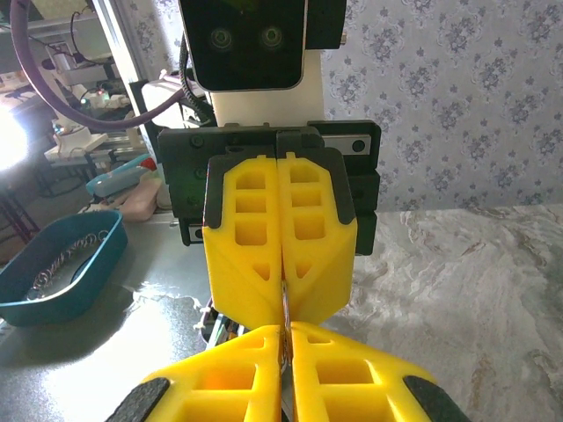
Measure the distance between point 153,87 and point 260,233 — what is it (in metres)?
0.40

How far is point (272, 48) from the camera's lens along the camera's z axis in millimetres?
123

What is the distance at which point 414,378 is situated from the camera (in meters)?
0.06

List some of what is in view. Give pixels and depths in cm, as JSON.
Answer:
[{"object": "blue tray", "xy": [54, 269], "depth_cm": 65.0}]

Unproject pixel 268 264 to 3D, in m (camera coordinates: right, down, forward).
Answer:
(-0.004, 0.016, 0.102)

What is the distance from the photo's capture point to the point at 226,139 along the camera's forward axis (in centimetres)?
15.0

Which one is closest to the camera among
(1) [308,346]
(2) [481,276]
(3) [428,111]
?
(1) [308,346]

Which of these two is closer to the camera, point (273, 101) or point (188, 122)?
point (273, 101)

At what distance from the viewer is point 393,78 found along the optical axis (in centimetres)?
58.0

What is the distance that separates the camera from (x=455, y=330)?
1.412ft

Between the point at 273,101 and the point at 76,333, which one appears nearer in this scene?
the point at 273,101

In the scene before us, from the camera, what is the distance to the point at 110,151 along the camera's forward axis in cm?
114.9

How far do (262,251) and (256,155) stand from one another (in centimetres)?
4.7

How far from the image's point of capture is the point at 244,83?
13.2 cm

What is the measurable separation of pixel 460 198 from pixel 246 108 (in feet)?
2.13

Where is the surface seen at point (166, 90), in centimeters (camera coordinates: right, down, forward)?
(-14.6, -15.1, 42.9)

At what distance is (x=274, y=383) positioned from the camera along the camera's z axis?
0.205 ft

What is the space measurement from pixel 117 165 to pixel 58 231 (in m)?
0.52
